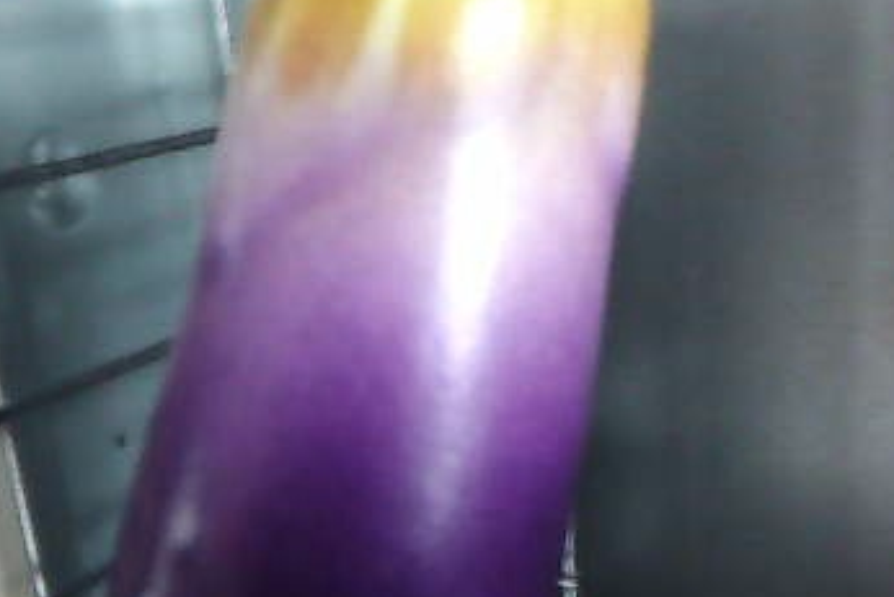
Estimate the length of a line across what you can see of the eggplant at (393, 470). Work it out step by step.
True size ~ 3.4 cm
Opposite edges: (150, 437), (570, 494)
Size in pixels = sqrt((570 - 150)**2 + (494 - 437)**2) = 424 px
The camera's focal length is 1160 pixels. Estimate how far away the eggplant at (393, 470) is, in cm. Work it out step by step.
Distance = focal length * true size / size in pixels = 1160 * 3.4 / 424 = 9.3 cm
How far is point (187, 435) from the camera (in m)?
0.089
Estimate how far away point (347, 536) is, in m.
0.085
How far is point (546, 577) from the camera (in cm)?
9.5
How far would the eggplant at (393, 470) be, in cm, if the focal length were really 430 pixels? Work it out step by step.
Distance = focal length * true size / size in pixels = 430 * 3.4 / 424 = 3.4 cm
